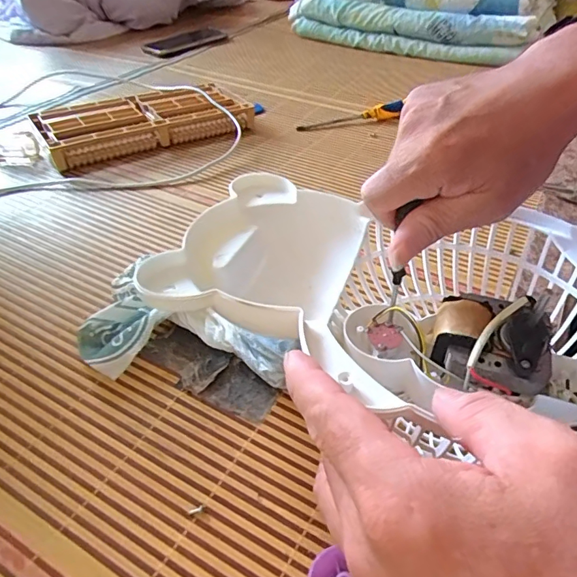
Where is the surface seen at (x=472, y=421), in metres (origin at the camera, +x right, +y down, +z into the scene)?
(0.068, 0.049, 0.168)

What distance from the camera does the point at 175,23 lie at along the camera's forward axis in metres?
1.060

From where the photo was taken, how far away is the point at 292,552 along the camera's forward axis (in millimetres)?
250

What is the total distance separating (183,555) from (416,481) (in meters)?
0.168

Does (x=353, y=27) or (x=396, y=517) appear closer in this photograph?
(x=396, y=517)

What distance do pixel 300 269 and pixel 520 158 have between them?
16.9 cm

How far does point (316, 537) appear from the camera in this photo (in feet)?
0.835

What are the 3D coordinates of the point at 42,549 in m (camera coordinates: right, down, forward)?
(-0.132, 0.140, 0.254)

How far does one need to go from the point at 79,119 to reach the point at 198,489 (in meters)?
0.507

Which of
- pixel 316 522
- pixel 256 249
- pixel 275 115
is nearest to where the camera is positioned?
pixel 316 522

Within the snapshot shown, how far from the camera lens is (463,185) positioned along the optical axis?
258mm

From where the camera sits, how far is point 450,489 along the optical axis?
0.450 feet

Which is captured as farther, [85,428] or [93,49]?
[93,49]

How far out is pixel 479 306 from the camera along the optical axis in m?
0.302

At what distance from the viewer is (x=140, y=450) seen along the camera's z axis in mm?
295

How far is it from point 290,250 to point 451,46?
0.721 meters

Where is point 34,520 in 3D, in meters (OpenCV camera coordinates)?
(-0.142, 0.130, 0.265)

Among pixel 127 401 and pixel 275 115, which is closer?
pixel 127 401

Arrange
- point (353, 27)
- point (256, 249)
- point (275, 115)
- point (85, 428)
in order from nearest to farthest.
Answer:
1. point (85, 428)
2. point (256, 249)
3. point (275, 115)
4. point (353, 27)

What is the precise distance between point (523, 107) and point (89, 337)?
1.081ft

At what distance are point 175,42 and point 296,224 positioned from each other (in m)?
0.776

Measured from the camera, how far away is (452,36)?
85.3 centimetres

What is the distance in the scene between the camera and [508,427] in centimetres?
15.4
